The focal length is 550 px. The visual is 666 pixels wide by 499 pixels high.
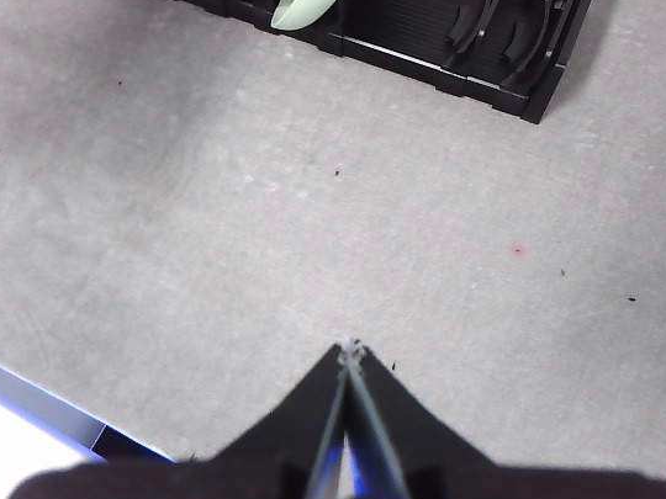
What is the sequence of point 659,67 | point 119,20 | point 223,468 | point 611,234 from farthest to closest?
point 119,20 → point 659,67 → point 611,234 → point 223,468

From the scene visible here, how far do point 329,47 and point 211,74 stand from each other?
109 mm

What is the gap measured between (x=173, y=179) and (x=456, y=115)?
24.8 cm

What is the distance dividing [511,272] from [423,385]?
0.365ft

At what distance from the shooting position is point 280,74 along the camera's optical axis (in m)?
0.498

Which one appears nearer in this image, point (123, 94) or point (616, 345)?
point (616, 345)

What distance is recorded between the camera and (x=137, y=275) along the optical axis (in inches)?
18.05

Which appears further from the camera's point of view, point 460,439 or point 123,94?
point 123,94

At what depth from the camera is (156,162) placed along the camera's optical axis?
48.5cm

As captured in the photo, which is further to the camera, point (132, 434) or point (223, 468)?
point (132, 434)

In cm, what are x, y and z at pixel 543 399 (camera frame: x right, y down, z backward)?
(15.4, 11.0, -40.3)

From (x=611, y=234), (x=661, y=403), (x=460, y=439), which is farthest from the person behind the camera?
(x=611, y=234)

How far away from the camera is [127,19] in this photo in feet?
1.732

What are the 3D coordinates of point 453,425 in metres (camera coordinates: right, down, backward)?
(0.088, 0.129, -0.404)

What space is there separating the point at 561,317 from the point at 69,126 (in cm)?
44.4

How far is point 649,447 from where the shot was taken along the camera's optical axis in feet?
1.271

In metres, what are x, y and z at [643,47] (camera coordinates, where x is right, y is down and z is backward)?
(0.267, -0.174, -0.471)

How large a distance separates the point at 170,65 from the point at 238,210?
0.156m

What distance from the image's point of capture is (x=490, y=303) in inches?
16.76

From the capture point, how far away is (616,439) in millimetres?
391

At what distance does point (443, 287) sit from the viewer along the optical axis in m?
0.433

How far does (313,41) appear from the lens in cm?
49.7

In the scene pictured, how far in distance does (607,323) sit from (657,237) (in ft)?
0.267
